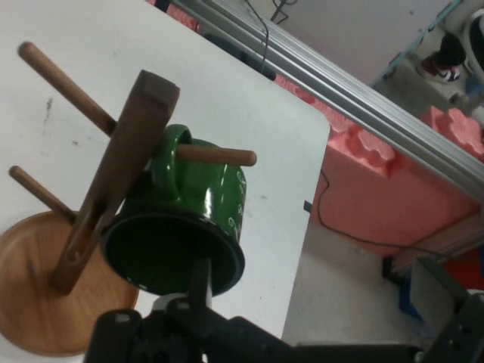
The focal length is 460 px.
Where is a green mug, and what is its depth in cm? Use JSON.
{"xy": [169, 230], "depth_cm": 33.9}
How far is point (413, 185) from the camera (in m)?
1.22
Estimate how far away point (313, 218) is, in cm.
146.4
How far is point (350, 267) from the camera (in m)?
1.45
